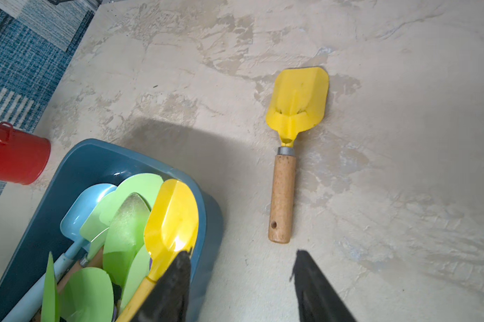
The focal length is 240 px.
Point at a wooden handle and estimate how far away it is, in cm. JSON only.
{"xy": [285, 161], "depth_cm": 23.7}
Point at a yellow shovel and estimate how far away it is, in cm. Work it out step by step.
Position in the image: (296, 109)
Edge pixels: (270, 208), (307, 67)
Apparent size = sqrt((307 - 270)^2 + (208 - 67)^2) = 146 px
Actual size ≈ 16.0 cm
Distance = focal length * actual size / apparent size = 240 * 16.0 / 146 = 26.3 cm
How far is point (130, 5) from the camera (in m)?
0.540
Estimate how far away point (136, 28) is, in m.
0.496
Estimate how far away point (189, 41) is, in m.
0.410
